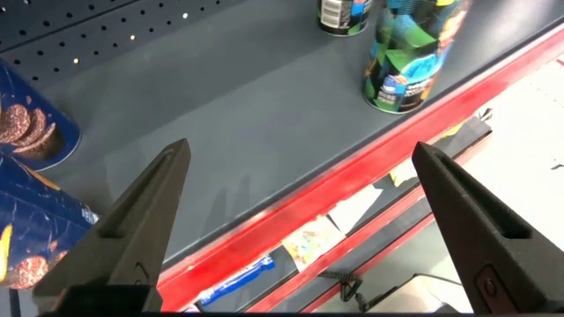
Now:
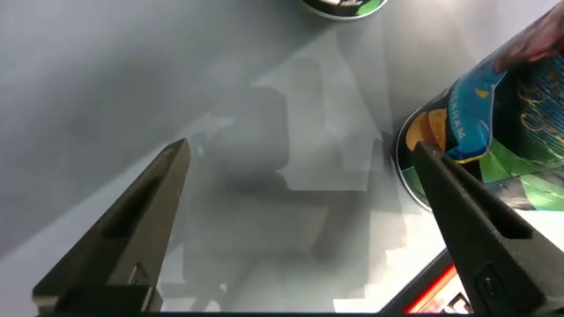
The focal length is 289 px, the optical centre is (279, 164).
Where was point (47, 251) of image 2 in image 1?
[195, 115]
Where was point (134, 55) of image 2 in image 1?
[242, 46]
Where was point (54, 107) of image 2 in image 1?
[203, 64]
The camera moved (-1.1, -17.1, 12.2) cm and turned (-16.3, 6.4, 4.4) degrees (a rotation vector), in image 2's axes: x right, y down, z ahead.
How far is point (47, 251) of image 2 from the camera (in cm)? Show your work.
Match in image 1: (195, 115)
Lens distortion: small
Corrected for the turn = (195, 115) rotated by (16.3, -6.4, -4.4) degrees = (141, 28)
Parallax in y = 28 - 251 = -223 px
Pixels from centre = 28 - 164 = -136 px
Depth = (focal length · move down - pixels from centre · move ahead) / parallax = (289 · (-17.1) - (-136) · 12.2) / (-223) = (-4941.9 - (-1659.2)) / (-223) = -3282.7 / (-223) = 14.7 cm
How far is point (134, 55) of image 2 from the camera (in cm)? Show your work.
Match in image 1: (242, 46)
Lens distortion: small
Corrected for the turn = (242, 46) rotated by (16.3, -6.4, -4.4) degrees = (184, -65)
Parallax in y = -65 - 55 = -120 px
Pixels from centre = -65 - 164 = -229 px
Depth = (focal length · move down - pixels from centre · move ahead) / parallax = (289 · (-17.1) - (-229) · 12.2) / (-120) = (-4941.9 - (-2793.8)) / (-120) = -2148.1 / (-120) = 17.9 cm
